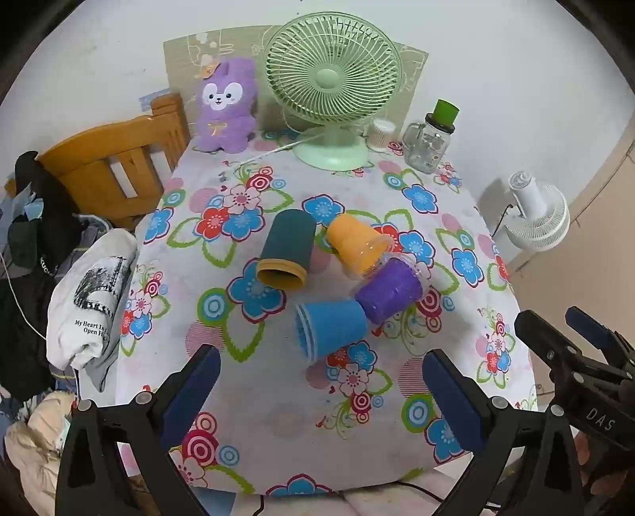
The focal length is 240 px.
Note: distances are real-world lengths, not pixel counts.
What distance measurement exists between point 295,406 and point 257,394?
0.162 feet

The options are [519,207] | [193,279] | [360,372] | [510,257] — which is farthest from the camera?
[510,257]

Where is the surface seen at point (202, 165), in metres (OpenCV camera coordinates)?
(-0.254, -0.241, 0.445)

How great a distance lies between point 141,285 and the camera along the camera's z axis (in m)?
0.31

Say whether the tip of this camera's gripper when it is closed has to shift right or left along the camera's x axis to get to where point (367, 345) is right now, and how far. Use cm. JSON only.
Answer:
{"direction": "right", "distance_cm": 6.4}

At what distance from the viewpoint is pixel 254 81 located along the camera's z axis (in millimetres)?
373

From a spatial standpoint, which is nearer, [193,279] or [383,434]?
[383,434]

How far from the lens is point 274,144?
50.1 cm

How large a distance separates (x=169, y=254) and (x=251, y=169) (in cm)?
23.7

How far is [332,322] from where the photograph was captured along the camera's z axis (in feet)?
0.85

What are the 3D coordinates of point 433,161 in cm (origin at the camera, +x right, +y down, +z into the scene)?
(26.8, -27.0, 48.1)

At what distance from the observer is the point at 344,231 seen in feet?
1.09

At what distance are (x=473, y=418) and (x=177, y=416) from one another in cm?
10.6

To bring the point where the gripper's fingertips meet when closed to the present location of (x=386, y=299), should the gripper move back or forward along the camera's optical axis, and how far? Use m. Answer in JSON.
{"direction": "forward", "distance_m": 0.160}

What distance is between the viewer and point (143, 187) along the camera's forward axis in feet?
1.88

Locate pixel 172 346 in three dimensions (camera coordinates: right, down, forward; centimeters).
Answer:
(-19.9, 9.4, 27.8)

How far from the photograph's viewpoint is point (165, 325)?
28.8cm

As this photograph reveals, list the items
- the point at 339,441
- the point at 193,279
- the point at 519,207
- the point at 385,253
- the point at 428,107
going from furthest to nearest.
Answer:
the point at 519,207 → the point at 428,107 → the point at 385,253 → the point at 193,279 → the point at 339,441

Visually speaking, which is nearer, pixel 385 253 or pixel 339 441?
pixel 339 441

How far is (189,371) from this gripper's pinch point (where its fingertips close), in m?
0.07

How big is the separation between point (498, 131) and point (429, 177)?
361mm

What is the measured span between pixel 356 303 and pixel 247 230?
21.3 centimetres

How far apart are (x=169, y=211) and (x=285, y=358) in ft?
1.11

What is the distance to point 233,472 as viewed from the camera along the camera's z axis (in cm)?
21.3

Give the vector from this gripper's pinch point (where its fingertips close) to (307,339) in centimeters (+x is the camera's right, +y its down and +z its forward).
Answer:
(-1.2, 3.0, 11.7)

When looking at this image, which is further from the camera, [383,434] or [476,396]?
[383,434]

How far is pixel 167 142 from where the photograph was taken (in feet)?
1.49
